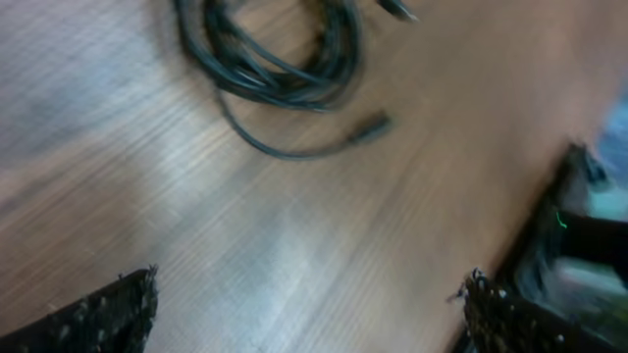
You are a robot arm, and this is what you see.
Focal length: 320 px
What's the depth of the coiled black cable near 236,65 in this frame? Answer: Judging by eye, the coiled black cable near 236,65 is 19.9 centimeters from the camera.
